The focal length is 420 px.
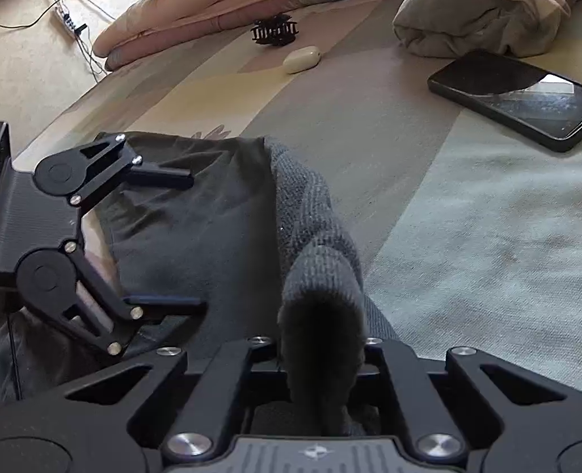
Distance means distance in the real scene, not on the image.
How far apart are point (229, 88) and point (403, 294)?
47.7 cm

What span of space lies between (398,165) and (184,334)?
0.190 meters

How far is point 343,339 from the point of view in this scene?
0.290ft

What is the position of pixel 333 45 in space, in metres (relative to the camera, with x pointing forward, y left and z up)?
(0.554, -0.057, 0.269)

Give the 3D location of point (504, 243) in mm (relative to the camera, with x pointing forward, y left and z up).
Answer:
(211, -116, -5)

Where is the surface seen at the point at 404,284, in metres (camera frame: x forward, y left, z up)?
(0.225, -0.061, -0.026)

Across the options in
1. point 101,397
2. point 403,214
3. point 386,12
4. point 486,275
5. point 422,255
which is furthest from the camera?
point 386,12

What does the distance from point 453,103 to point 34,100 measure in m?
2.017

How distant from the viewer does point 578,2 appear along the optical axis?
1.181 ft

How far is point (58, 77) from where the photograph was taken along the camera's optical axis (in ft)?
5.785

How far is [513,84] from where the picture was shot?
29.9cm

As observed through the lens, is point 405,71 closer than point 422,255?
No

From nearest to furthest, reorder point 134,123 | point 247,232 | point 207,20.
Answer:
point 247,232 → point 134,123 → point 207,20

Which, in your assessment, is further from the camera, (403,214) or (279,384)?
(403,214)

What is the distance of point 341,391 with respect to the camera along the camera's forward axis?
0.091m

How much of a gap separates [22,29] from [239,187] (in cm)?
196.9

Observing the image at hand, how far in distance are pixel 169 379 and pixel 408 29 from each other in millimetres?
434

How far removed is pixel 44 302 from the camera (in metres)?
0.225

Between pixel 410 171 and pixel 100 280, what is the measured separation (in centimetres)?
22.2

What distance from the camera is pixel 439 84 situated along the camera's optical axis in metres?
0.343

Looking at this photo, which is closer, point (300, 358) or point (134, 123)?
point (300, 358)

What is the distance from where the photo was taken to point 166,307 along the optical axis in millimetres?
260

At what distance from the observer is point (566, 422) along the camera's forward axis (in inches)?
2.22
